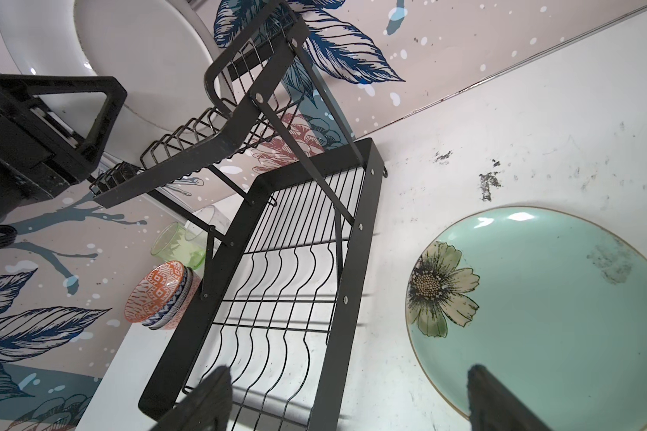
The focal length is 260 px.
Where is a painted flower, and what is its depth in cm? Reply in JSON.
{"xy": [440, 285], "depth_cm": 28.8}
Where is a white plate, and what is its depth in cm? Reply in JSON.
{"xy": [147, 42], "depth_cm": 26.2}
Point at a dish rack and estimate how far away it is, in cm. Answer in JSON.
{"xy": [269, 318], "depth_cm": 39.7}
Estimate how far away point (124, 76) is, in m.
0.242
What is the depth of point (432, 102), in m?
0.530
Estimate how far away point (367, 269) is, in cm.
37.1
